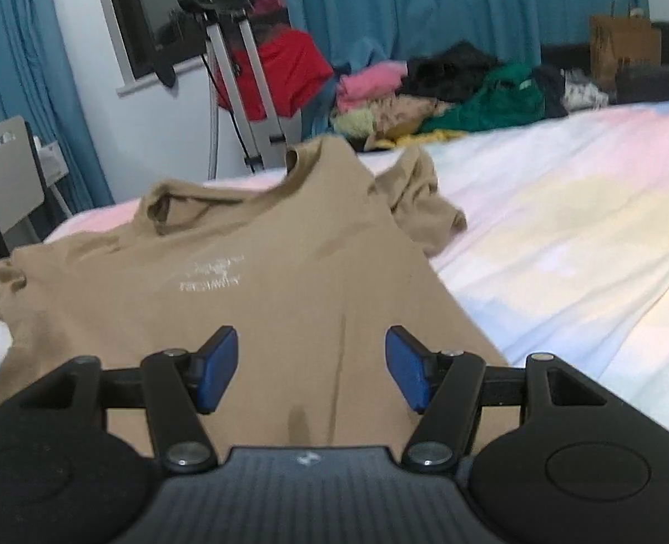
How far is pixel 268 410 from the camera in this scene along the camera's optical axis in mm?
231

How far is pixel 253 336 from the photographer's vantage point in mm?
290

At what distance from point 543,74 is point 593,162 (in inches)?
32.24

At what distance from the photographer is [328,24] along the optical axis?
128.5 cm

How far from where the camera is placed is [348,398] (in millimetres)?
235

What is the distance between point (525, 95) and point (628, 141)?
2.079ft

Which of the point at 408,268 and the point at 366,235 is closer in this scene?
the point at 408,268

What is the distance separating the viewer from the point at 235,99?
1.001 m

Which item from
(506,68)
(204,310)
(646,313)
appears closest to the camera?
(646,313)

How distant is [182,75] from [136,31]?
1.187 feet

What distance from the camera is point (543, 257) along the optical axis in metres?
0.323

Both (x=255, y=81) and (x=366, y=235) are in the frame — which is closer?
(x=366, y=235)

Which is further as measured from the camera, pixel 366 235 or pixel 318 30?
pixel 318 30

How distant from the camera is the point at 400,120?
1088 millimetres

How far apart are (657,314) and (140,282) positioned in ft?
1.531

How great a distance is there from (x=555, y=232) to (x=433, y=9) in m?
1.352

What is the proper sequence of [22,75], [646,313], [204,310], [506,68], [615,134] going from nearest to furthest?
[646,313] < [204,310] < [615,134] < [506,68] < [22,75]

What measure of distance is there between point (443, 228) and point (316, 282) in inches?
5.10

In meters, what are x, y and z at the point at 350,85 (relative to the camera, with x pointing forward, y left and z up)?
(1.240, -0.058, 0.601)

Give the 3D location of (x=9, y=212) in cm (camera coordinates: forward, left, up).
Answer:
(105.6, 108.4, 17.5)

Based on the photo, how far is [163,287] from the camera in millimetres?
378

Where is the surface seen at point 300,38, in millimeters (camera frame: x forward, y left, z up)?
(1106, 96, 706)

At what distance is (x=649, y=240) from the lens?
0.300m
